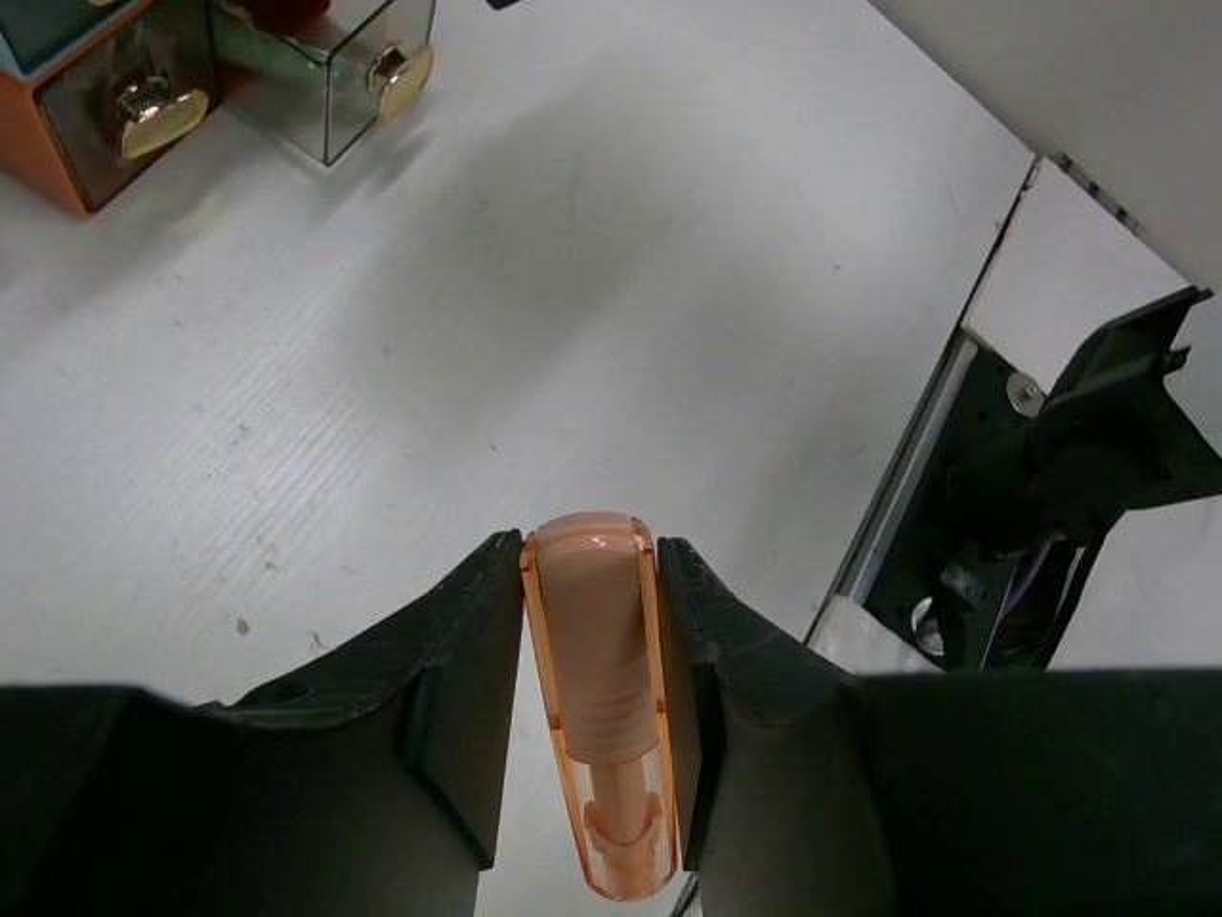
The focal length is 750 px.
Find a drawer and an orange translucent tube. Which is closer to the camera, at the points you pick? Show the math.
Drawer: pixel (325, 77), depth ≈ 29.0 cm
Orange translucent tube: pixel (587, 562), depth ≈ 14.3 cm
Compare the depths: 14.3 < 29.0
Answer: orange translucent tube
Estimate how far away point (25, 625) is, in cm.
25.8
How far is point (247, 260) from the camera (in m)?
0.322
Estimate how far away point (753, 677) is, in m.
0.077
